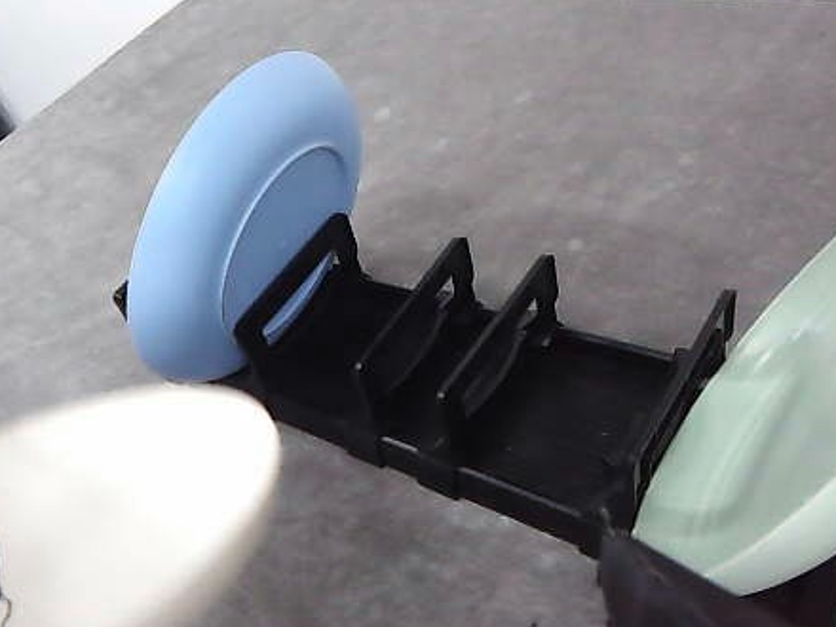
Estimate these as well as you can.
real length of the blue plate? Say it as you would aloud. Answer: Eighteen centimetres.
